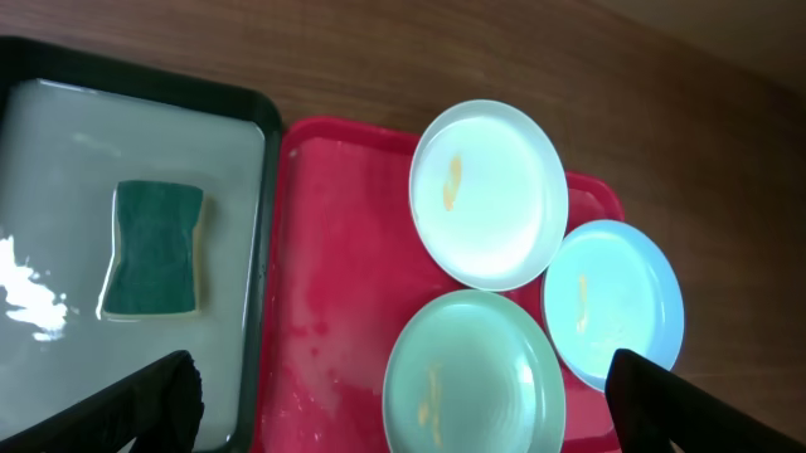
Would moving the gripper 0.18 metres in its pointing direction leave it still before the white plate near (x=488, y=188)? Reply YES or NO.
YES
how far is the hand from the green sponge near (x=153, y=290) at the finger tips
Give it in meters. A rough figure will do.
0.24
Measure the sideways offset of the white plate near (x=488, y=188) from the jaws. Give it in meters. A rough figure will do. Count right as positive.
+0.09
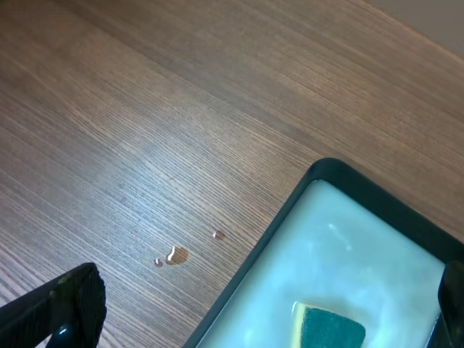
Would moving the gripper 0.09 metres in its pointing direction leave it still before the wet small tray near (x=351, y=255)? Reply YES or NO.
YES
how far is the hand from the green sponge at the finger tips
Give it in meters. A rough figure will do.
0.21
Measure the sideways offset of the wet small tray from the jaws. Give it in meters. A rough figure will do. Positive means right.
+0.08
